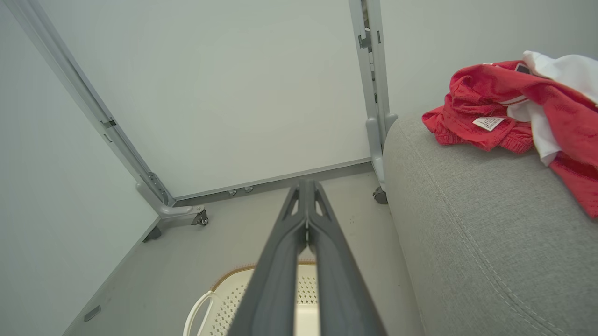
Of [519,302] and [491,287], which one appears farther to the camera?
[491,287]

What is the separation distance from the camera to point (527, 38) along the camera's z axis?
630mm

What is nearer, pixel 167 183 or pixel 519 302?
pixel 519 302

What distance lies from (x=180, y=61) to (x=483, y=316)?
0.937 meters

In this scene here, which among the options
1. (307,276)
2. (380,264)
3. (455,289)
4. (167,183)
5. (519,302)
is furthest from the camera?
(167,183)

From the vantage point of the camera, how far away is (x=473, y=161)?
1.003 feet

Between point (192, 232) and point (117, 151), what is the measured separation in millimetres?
424

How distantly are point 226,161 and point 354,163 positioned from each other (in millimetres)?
525

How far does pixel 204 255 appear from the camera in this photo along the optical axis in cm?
82.2

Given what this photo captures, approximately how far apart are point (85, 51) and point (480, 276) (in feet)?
3.872

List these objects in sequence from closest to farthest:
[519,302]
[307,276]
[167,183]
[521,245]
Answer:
[519,302]
[521,245]
[307,276]
[167,183]

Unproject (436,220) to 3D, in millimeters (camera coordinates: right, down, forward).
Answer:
(179, 70, 294)

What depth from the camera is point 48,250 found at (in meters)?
0.608

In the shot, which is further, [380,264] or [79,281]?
[79,281]

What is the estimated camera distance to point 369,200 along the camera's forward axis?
31.27 inches

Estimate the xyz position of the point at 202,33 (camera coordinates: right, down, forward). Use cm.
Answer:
(-30.2, -42.3, 71.0)

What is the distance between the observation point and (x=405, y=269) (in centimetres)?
55.9

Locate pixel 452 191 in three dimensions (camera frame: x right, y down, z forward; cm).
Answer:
(20.0, 3.2, 29.4)

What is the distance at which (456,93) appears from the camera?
0.300m

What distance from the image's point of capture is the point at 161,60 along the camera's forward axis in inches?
30.00

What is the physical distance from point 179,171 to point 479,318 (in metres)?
1.067

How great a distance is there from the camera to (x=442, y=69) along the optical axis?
70.2 centimetres

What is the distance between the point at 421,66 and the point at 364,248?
583mm
